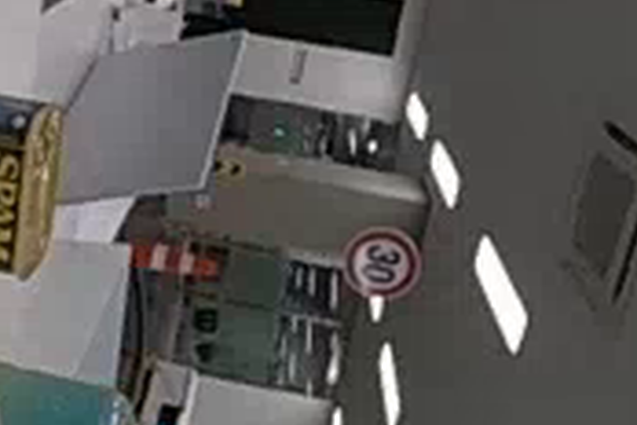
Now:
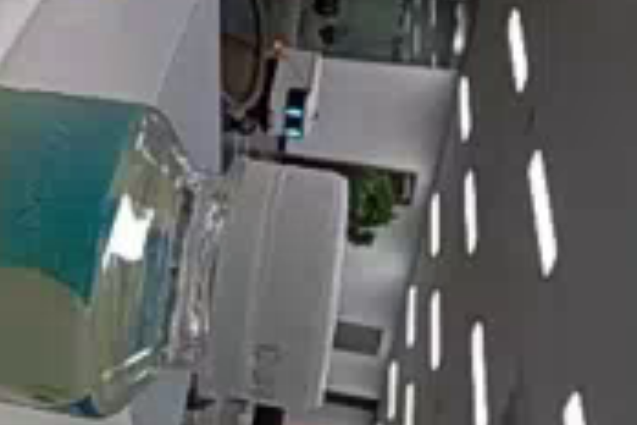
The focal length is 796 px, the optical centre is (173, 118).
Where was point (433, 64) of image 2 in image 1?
[308, 392]
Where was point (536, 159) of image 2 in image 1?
out of view
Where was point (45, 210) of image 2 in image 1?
out of view
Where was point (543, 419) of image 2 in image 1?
out of view
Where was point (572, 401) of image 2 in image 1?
out of view
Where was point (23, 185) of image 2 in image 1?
out of view
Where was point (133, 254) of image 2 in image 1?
out of view
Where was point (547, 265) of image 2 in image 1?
out of view
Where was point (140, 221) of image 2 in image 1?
out of view
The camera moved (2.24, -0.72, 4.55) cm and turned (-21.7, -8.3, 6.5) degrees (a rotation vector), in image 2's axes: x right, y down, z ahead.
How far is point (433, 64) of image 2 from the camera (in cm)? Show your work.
In image 1: (308, 392)
Lens distortion: small
Corrected for the turn = (308, 392) rotated by (21.7, 8.3, -6.5) degrees = (434, 61)
Parallax in y = 61 - 64 = -3 px, too small to triangulate
Estimated depth: about 971.3 cm
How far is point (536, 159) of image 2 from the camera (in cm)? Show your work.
In image 1: out of view, so can't triangulate
Estimated depth: about 633.5 cm
